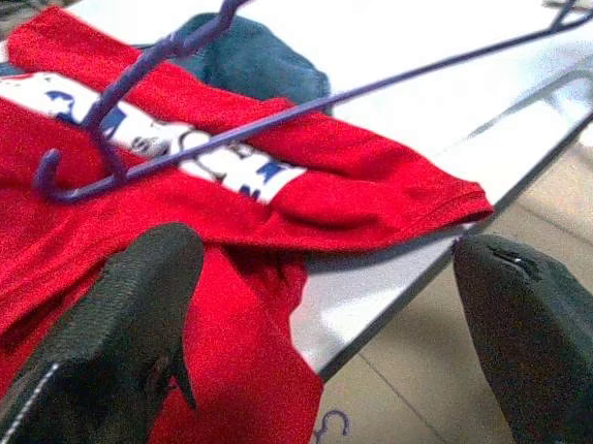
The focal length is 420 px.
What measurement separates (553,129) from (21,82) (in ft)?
0.96

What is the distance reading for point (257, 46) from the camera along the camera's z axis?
13.00 inches

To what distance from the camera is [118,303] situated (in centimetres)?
6.4

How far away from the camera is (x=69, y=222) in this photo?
0.597 ft

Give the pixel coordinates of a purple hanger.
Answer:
(297, 109)

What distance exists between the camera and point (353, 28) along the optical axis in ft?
1.21

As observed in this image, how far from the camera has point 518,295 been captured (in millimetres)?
74

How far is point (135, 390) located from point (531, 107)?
0.28m

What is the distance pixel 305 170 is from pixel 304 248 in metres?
0.05

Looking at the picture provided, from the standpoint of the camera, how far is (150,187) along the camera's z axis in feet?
0.69

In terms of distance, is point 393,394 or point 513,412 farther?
point 393,394

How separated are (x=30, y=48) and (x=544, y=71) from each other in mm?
328

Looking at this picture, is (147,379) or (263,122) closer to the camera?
(147,379)

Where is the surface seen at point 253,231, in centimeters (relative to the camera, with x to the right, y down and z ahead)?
(-2.2, 0.5, 21.8)

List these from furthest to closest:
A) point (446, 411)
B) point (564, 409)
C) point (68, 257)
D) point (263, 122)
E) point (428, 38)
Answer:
point (446, 411)
point (428, 38)
point (263, 122)
point (68, 257)
point (564, 409)

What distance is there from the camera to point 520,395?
0.240 feet

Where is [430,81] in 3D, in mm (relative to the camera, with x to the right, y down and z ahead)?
(95, -100, 299)

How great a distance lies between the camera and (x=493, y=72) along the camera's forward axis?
11.38 inches
